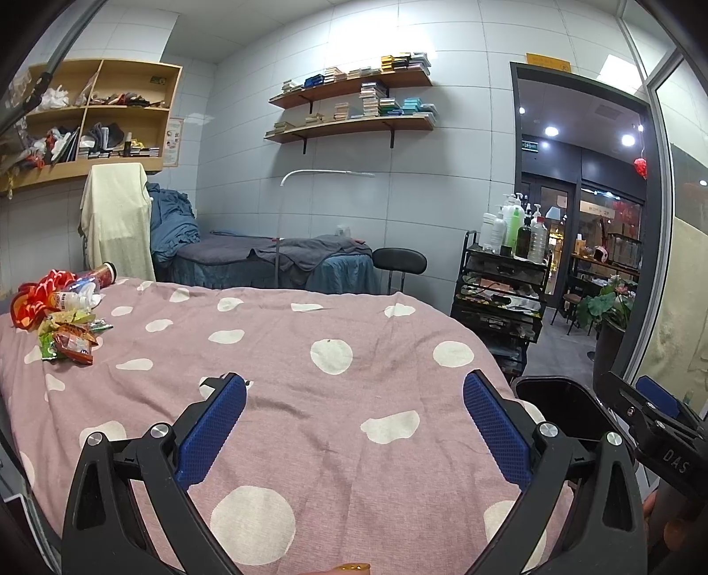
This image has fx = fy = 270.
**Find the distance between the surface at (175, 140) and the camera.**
2111 mm

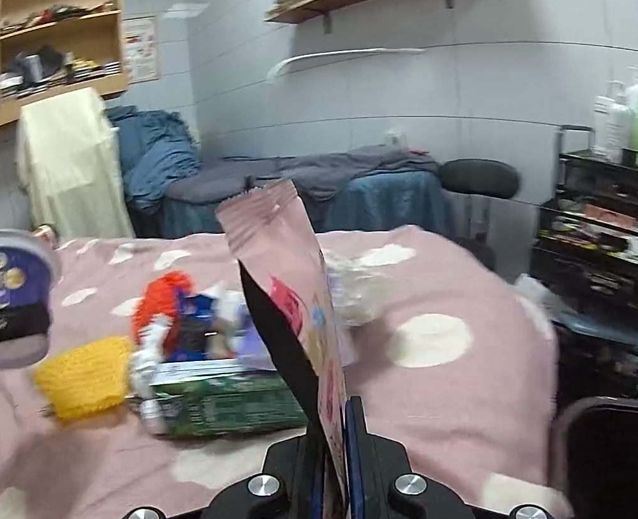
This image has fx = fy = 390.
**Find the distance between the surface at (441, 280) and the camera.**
386 mm

